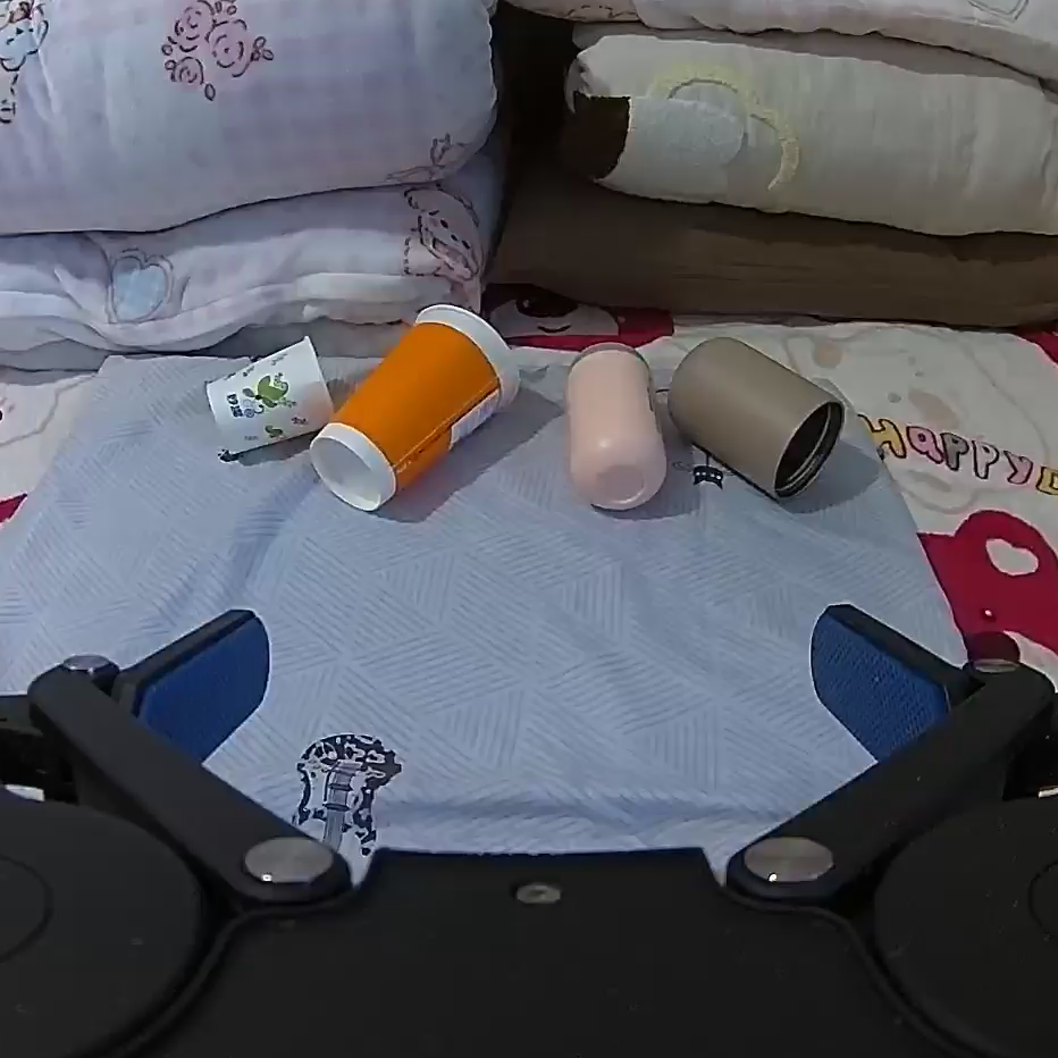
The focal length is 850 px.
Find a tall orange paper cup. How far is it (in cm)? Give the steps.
Position in the image: (446, 377)
Edge pixels: (344, 500), (491, 327)
Span in pixels = sqrt((491 - 344)^2 + (500 - 327)^2) = 227 px
Physical span: about 14.9 cm
Depth = focal length * physical span / span in pixels = 850 * 14.9 / 227 = 55.8 cm
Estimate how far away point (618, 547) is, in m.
0.507
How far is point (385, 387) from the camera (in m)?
0.529
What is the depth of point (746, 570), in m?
0.490
